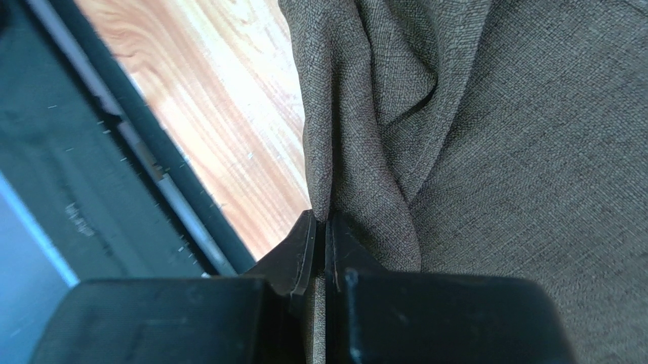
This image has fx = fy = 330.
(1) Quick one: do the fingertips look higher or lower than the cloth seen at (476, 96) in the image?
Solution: Lower
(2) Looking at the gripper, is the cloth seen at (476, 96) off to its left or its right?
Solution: Right
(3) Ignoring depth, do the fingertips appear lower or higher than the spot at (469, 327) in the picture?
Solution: Higher
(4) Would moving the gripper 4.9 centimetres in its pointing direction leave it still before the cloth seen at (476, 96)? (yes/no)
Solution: No
